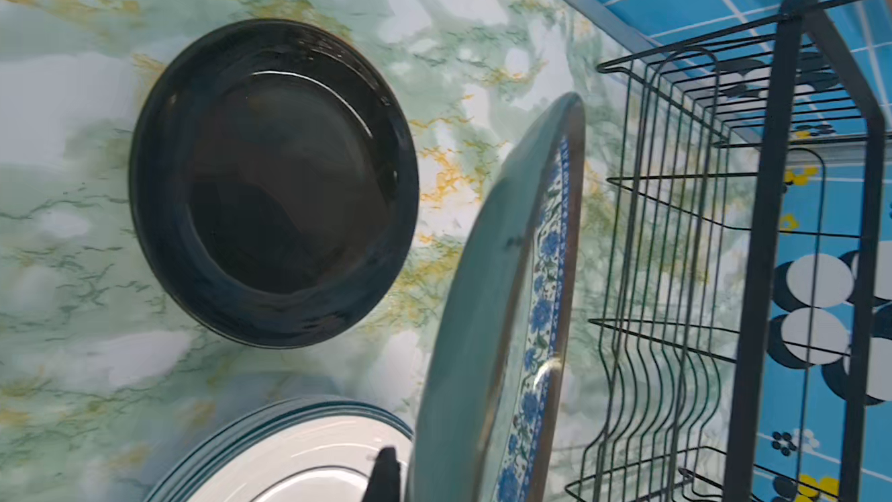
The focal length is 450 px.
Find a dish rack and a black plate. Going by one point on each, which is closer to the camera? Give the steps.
Dish rack: pixel (680, 377), depth ≈ 54.5 cm
Black plate: pixel (274, 175), depth ≈ 24.0 cm
Depths: 24.0 < 54.5
Closer to the camera: black plate
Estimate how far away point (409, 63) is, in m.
0.306
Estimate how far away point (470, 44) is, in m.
0.338
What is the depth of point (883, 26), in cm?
44.3
